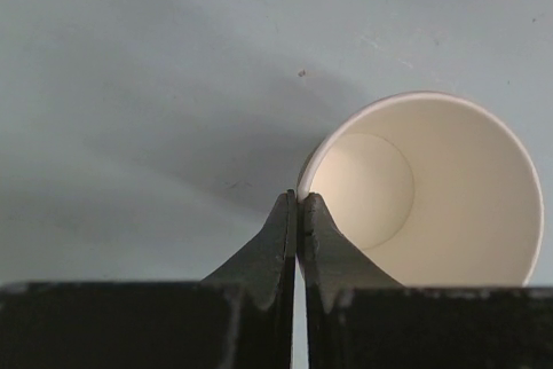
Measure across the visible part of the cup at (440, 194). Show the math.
Real size ≈ 8.4 cm
Opposite edges: (350, 117), (532, 272)
Size in the image = √((532 - 350)² + (272 - 117)²) = 239 px
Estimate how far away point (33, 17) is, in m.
0.212
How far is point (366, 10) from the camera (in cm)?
24.3
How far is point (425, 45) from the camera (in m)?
0.252
